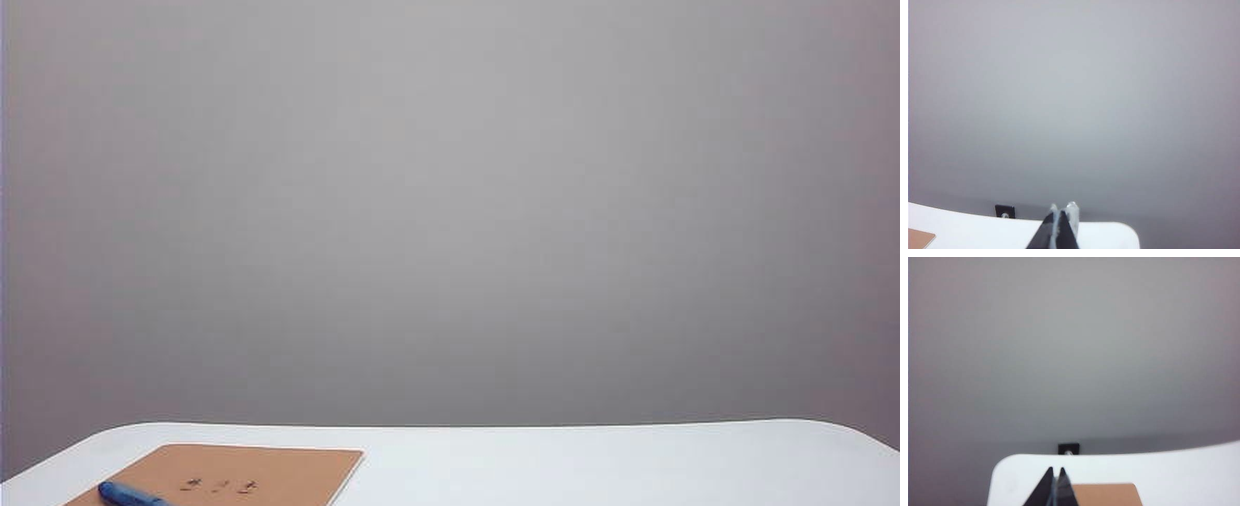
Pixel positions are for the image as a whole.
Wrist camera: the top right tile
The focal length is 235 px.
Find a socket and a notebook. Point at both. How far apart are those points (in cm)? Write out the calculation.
Socket: pixel (1005, 210), depth ≈ 103.9 cm
Notebook: pixel (919, 238), depth ≈ 52.4 cm
Difference across the image ≈ 13.1 cm
Depth difference = 103.9 − 52.4 = 51.5 cm
Total distance = √(difference across the image² + depth difference²) = √(13.1² + 51.5²) = 53.1 cm
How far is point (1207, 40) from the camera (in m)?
0.70
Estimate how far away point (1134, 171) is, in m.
0.87
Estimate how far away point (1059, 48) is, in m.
0.78
